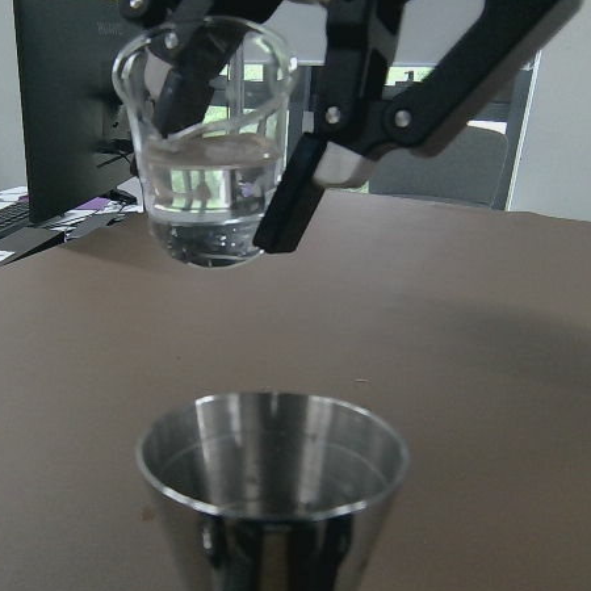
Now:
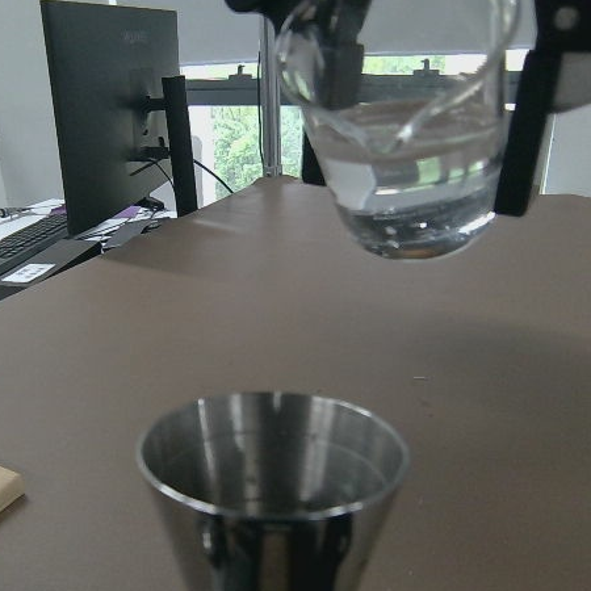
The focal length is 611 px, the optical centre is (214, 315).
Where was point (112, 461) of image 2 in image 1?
[49, 449]
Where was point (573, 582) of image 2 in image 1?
[487, 583]
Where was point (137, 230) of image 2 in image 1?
[102, 222]
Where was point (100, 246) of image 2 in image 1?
[63, 236]
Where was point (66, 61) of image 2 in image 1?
[35, 47]
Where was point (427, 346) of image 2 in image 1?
[374, 350]
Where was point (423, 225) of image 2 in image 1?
moved
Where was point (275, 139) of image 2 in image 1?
hidden
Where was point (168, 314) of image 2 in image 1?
[123, 307]
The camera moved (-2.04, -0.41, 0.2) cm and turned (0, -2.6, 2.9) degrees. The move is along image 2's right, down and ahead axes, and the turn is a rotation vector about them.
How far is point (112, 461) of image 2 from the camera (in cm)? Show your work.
Match in image 1: (49, 449)
Lens distortion: small
With the camera's turn undone = (49, 449) rotated by (0, 2.6, -2.9) degrees = (85, 455)
Shift in x = 85 - 112 = -27 px
Pixels from centre = 85 - 214 = -129 px
Depth = (focal length · move right - pixels from centre · move ahead) / shift = (611 · (-2.04) - (-129) · 0.2) / (-27) = (-1246.44 - (-25.8)) / (-27) = -1220.64 / (-27) = 45.2 cm
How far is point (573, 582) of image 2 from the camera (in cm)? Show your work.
Match in image 1: (487, 583)
Lens distortion: small
With the camera's turn undone = (487, 583) rotated by (0, 2.6, -2.9) degrees = (535, 574)
Shift in x = 535 - 573 = -38 px
Pixels from centre = 535 - 214 = 321 px
Depth = (focal length · move right - pixels from centre · move ahead) / shift = (611 · (-2.04) - 321 · 0.2) / (-38) = (-1246.44 - 64.2) / (-38) = -1310.64 / (-38) = 34.5 cm
